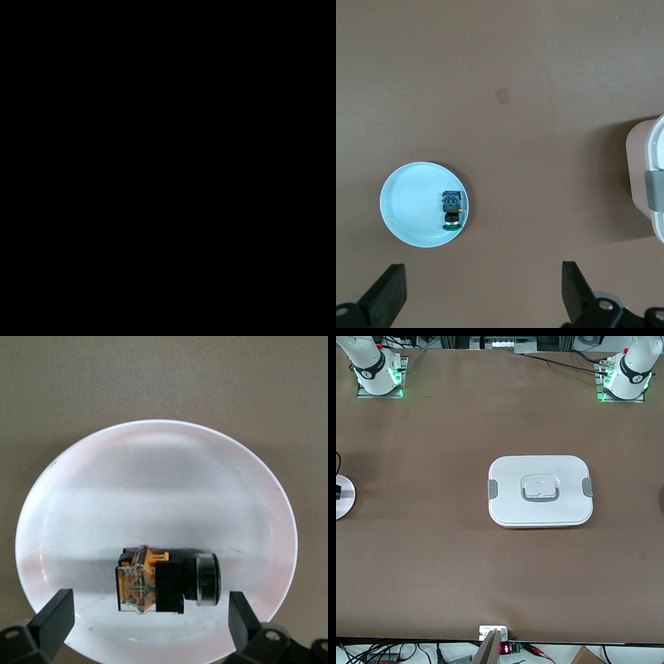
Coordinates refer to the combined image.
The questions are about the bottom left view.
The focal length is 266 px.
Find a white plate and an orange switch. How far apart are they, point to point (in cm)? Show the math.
White plate: pixel (156, 472), depth ≈ 17.3 cm
Orange switch: pixel (166, 581), depth ≈ 16.7 cm
Difference in the image plane ≈ 6.9 cm
Depth difference = 17.3 − 16.7 = 0.6 cm
Distance = √(difference in the image plane² + depth difference²) = √(6.9² + 0.6²) = 6.9 cm
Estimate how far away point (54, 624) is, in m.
0.124
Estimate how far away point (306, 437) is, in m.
0.175
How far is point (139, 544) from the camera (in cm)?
18.8
